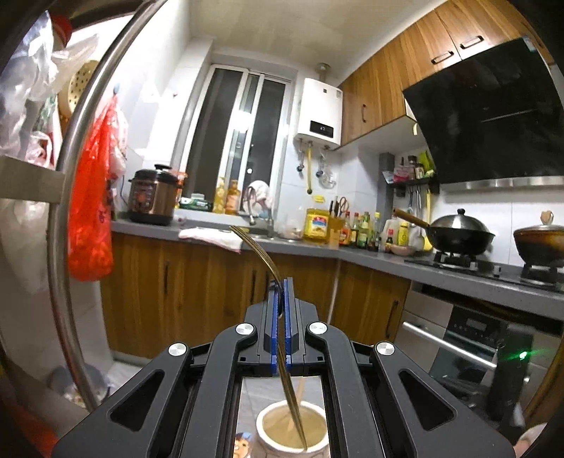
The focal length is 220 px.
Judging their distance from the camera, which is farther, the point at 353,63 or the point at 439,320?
the point at 353,63

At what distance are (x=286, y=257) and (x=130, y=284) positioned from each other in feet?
2.492

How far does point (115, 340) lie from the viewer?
2.558 ft

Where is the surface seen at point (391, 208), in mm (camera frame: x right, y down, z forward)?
(802, -182, 1466)

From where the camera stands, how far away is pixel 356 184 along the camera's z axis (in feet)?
4.811

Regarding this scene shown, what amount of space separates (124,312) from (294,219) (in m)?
1.224

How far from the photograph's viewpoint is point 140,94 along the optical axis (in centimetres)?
82.0

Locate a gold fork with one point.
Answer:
[268, 262]

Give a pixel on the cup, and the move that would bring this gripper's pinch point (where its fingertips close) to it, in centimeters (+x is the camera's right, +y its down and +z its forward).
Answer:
(268, 419), offset (-1.6, 17.3, 4.6)

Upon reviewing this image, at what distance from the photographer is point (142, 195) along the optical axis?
86.3cm

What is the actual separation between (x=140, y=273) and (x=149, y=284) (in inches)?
2.62

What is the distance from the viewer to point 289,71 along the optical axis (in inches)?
62.39

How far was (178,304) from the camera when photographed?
87.9 centimetres

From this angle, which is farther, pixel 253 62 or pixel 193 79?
pixel 253 62

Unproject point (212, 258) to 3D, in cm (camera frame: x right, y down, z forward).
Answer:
(-30.9, 11.2, 91.9)

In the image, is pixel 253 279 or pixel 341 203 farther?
pixel 341 203

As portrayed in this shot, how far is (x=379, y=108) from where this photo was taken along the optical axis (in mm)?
1092

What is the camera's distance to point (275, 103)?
169.3cm

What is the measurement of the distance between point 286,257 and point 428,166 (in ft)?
3.217
